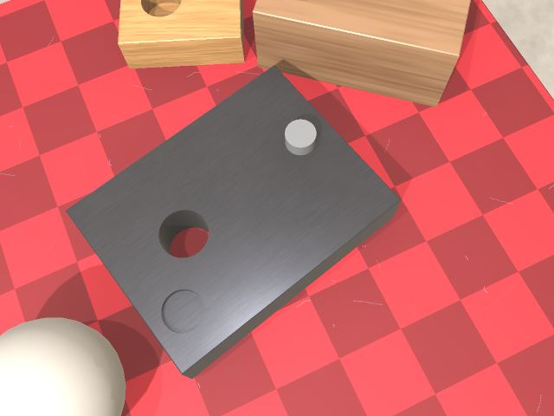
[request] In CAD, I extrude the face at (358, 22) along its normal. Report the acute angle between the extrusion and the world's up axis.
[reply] Approx. 0 deg
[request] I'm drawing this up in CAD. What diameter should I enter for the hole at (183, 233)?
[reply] Approx. 0.026 m
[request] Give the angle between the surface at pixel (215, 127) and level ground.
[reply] Approx. 0 deg
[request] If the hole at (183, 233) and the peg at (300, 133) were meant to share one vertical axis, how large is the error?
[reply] Approx. 0.079 m
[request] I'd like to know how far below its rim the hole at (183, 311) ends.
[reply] Approx. 0.003 m
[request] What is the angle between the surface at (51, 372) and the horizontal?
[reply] Approx. 23 deg
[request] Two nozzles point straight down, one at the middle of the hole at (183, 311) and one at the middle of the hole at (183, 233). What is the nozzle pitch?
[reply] Approx. 0.040 m
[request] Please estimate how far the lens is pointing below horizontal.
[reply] Approx. 70 deg
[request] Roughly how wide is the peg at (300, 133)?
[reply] Approx. 0.017 m
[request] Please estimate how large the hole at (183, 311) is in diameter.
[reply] Approx. 0.021 m
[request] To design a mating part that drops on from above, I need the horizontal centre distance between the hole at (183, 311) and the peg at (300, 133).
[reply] Approx. 0.108 m
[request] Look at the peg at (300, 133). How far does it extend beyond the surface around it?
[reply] Approx. 0.009 m
